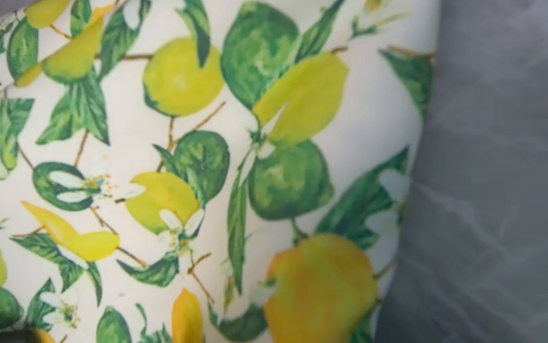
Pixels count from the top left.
When the spot at (259, 111) and the spot at (75, 337) are compared by distance to the camera, the closer is the spot at (259, 111).
The distance between the lens and the spot at (34, 24) is 12.6 centimetres.
The spot at (231, 28) has a depth from the camera of 8.3 centimetres.
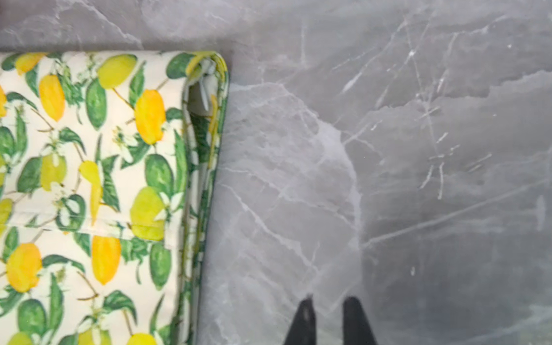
When the spot at (160, 262) and the spot at (527, 190) are compared by distance to the camera, the closer is the spot at (527, 190).
The distance between the lens and the spot at (138, 331) is 15.9 centimetres.
The spot at (185, 208) has a depth from the camera of 15.3 centimetres.
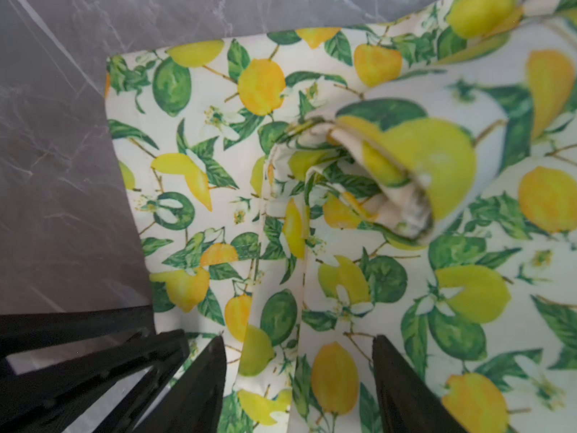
When the spot at (58, 289) and the spot at (152, 137) are compared by distance to the camera, the closer is the spot at (152, 137).
The distance between the lens and the spot at (126, 47) is 15.3 centimetres.
The spot at (535, 102) has a depth from the camera of 5.7 centimetres.
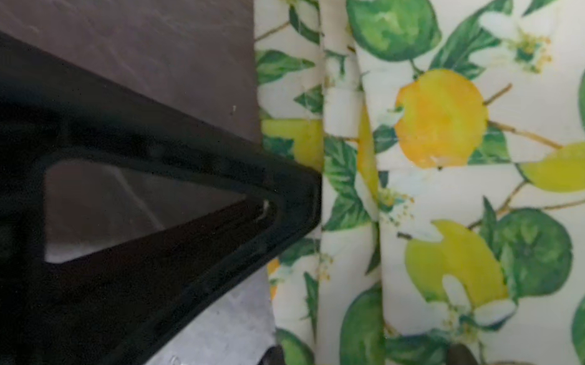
When the spot at (294, 134) and the spot at (142, 137) are compared by distance to the camera, the closer is the spot at (142, 137).
The distance between the lens and the spot at (506, 286) is 9.5 centimetres.
The spot at (183, 165) has a depth from the camera of 8.3 centimetres.
